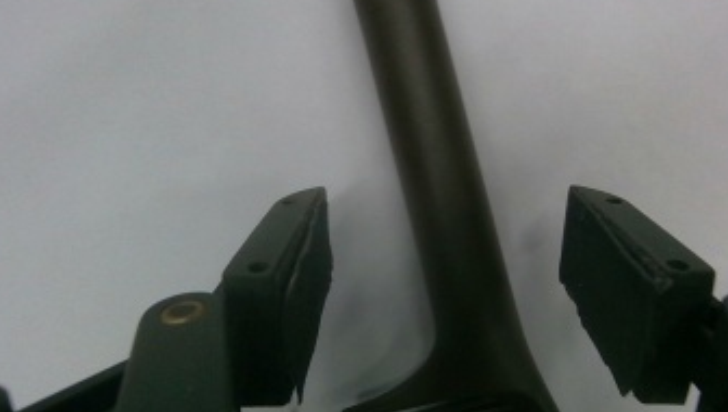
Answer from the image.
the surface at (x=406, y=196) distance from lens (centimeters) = 9
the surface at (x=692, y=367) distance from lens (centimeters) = 6
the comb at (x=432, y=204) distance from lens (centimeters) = 9
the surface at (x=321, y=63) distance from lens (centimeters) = 12
